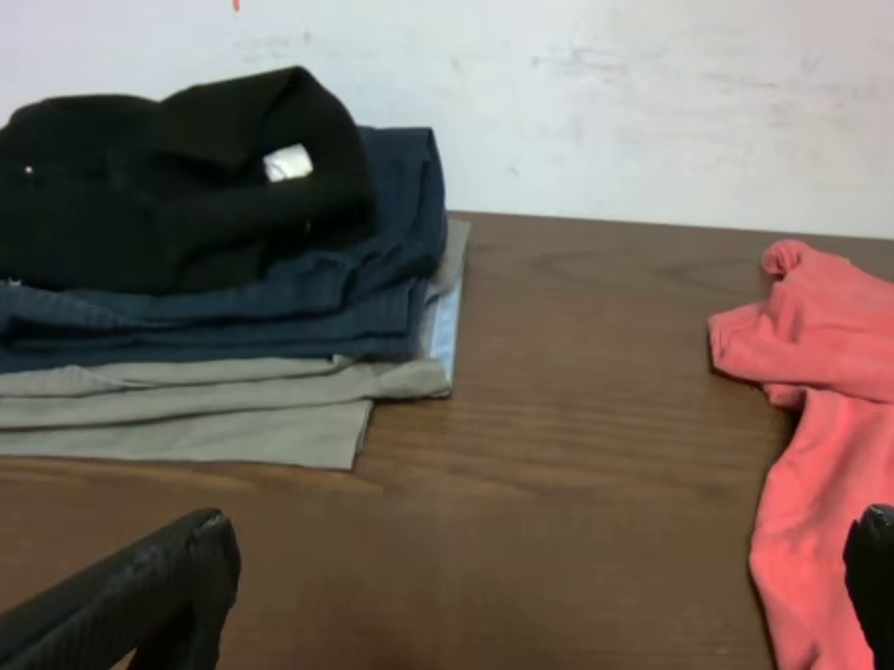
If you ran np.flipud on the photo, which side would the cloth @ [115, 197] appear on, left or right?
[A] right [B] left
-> B
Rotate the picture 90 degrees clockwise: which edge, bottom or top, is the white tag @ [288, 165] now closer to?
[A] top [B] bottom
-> A
